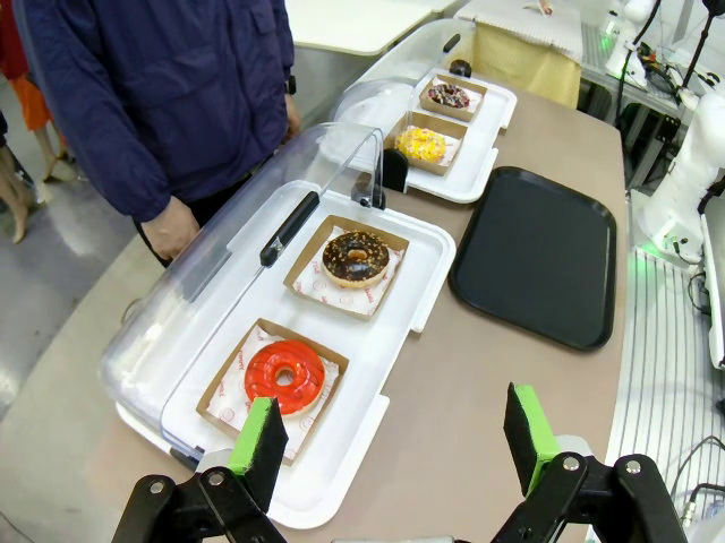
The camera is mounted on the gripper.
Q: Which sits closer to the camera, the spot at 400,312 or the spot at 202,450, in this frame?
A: spot at 202,450
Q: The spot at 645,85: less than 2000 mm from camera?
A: yes
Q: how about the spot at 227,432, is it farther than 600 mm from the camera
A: no
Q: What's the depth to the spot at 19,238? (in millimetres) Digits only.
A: 1731
